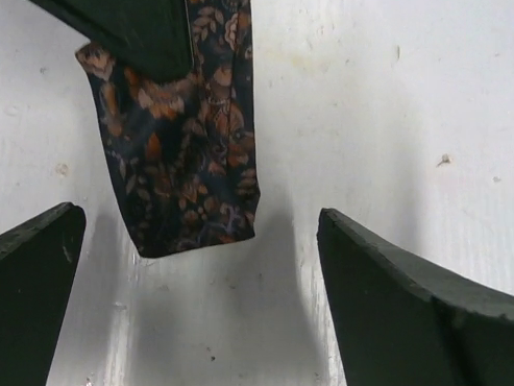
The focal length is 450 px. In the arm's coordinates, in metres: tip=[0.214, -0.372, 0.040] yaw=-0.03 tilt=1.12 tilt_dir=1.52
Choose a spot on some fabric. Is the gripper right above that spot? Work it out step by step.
Fabric: pixel (192, 216)
Going straight down, the gripper lands at: (198, 220)
Offset right in the image: about -0.003 m
Offset up in the image: about 0.001 m
Image right, in the arm's axes = (cos(yaw), sin(yaw)) = (cos(-0.03), sin(-0.03)) = (1.000, -0.030)
Image up, in the arm's axes = (-sin(yaw), cos(yaw)) = (0.030, 1.000)
Move = offset right * image right + offset up * image up = -0.003 * (1.000, -0.030) + 0.001 * (0.030, 1.000) = (-0.003, 0.001) m
Target = tip + move = (0.214, -0.372) + (-0.003, 0.001) = (0.211, -0.371) m
Distance to move = sqrt((-0.003)^2 + 0.001^2) = 0.003 m
Lined up (within 0.02 m)? 0.003 < 0.02, so yes
